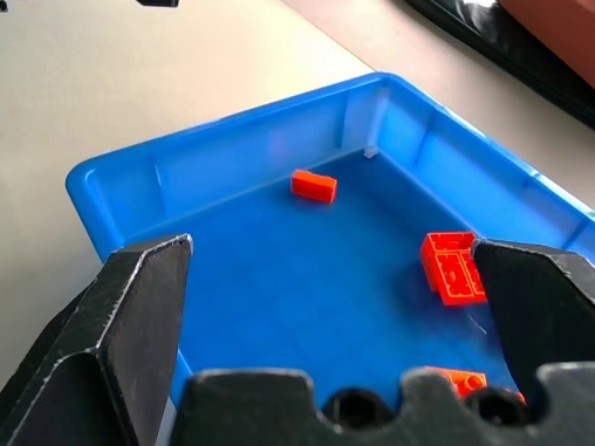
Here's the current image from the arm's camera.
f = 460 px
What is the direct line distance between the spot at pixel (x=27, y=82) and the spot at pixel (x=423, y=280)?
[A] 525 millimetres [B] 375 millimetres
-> [B]
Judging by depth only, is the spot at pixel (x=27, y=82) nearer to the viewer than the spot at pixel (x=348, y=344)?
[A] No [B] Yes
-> [A]
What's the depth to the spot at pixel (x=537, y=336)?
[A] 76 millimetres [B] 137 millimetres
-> [A]
